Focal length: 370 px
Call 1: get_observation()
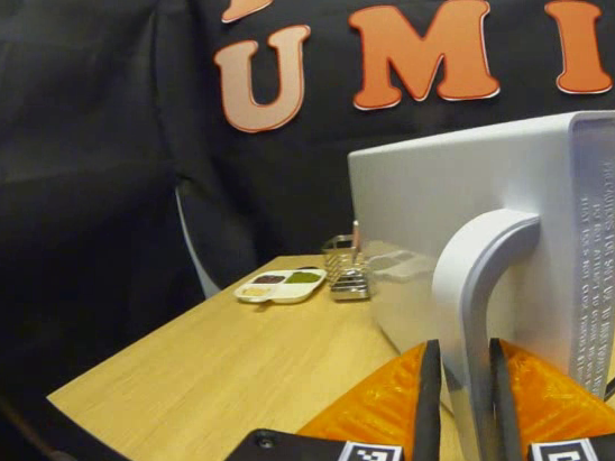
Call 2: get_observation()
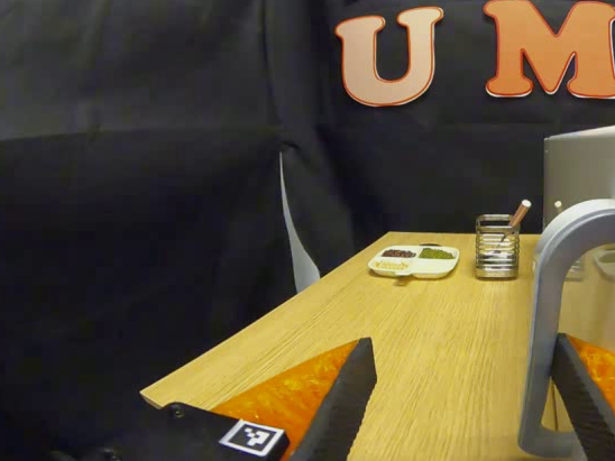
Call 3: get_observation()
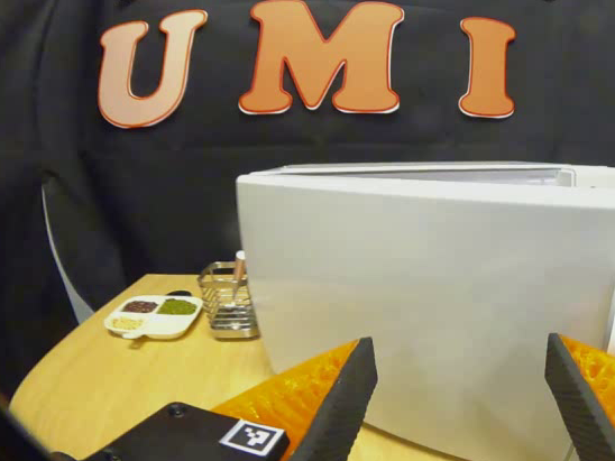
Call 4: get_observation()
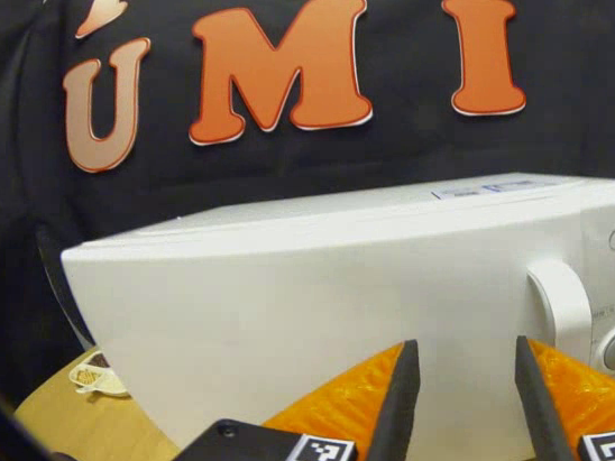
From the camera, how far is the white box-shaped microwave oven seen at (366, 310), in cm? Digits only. 16.0
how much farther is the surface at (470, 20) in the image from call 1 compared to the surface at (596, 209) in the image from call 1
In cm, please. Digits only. 58.9
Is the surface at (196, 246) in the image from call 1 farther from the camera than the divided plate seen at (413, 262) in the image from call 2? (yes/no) Yes.
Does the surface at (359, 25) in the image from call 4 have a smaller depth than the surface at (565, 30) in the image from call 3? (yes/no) Yes.
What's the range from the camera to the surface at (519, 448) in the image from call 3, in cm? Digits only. 17.5
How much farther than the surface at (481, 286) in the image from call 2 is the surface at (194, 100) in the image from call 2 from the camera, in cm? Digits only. 31.2
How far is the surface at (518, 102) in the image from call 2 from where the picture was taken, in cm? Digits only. 72.6
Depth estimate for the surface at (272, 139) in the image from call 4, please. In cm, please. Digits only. 67.6
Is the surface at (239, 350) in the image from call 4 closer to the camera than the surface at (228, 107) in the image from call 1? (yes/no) Yes.
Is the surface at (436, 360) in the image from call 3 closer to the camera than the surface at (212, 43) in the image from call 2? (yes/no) Yes.
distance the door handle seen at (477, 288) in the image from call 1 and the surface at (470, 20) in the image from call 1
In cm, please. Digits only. 89.6
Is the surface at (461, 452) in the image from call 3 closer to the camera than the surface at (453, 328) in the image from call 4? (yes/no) No.
